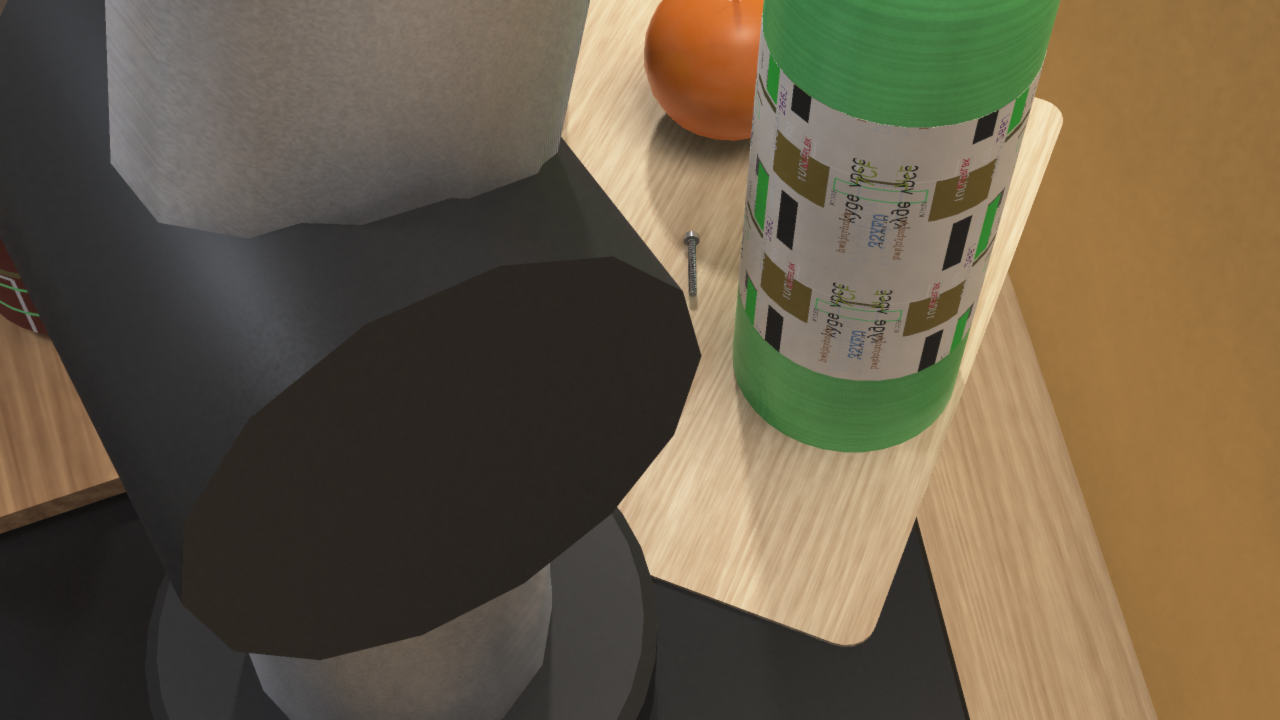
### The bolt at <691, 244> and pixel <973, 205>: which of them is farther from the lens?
bolt at <691, 244>

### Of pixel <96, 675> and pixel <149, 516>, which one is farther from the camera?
pixel <96, 675>

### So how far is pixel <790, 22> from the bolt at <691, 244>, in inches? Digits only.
7.0

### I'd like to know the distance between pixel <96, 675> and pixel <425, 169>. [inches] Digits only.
11.1

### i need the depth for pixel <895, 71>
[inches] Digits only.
16.3

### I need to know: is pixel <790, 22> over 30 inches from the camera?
no

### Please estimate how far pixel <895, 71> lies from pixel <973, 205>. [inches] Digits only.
2.5

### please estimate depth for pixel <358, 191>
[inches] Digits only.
11.0

